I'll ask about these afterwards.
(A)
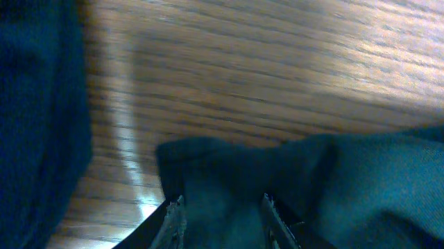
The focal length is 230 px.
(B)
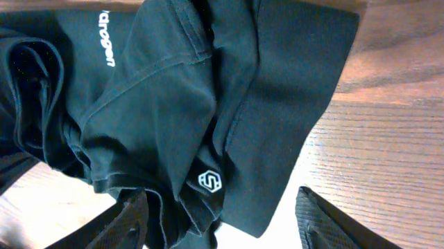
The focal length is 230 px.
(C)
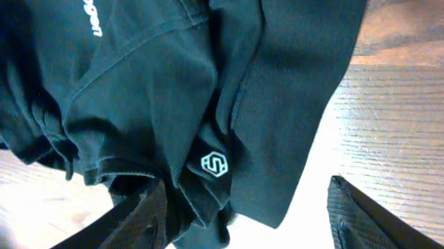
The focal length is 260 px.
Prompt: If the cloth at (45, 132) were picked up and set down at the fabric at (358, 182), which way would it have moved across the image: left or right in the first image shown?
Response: Right

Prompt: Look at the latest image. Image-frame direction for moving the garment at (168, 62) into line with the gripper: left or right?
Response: Right

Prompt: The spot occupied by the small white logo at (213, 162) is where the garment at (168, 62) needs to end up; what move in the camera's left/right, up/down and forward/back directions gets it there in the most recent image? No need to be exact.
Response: Right: 3 centimetres, then down: 7 centimetres, then back: 1 centimetre

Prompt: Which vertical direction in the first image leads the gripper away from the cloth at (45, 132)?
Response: Down

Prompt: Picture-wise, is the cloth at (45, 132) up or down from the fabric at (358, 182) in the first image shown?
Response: Up

